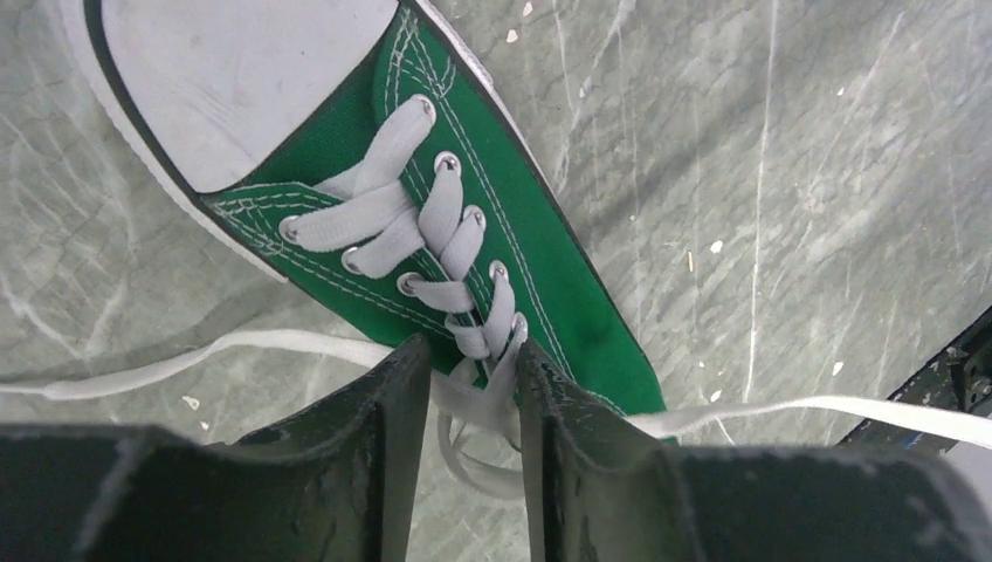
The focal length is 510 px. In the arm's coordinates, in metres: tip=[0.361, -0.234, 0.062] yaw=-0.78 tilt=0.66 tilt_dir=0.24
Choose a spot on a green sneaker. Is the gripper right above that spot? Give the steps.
Green sneaker: pixel (308, 114)
Spot straight below the gripper: (474, 343)
Offset right in the image ≈ -0.039 m
Offset up in the image ≈ 0.064 m
Image right, in the arm's axes = (cos(yaw), sin(yaw)) = (cos(-0.78), sin(-0.78)) = (0.711, -0.703)
Image up, in the arm's axes = (-sin(yaw), cos(yaw)) = (0.703, 0.711)
Move = offset right × image right + offset up × image up = -0.039 × (0.711, -0.703) + 0.064 × (0.703, 0.711) = (0.017, 0.073) m
Target = tip + move = (0.361, -0.234) + (0.017, 0.073) = (0.378, -0.161) m
Length of the move = √(0.017² + 0.073²) = 0.075 m
Lined up (within 0.02 m)? 0.075 ≥ 0.02, so no
